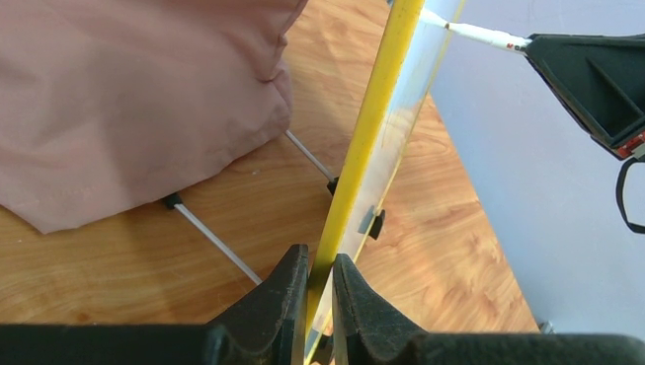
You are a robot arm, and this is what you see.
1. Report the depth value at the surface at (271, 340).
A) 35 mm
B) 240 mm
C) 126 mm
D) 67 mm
D
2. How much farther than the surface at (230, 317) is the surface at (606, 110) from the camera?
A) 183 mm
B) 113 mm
A
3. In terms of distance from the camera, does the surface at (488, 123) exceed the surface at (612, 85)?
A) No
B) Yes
B
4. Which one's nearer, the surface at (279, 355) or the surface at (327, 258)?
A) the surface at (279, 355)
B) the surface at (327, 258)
A
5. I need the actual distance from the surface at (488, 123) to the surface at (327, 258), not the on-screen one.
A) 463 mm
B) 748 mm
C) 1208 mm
B
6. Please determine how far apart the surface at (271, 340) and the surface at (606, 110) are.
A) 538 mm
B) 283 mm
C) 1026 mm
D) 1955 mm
B
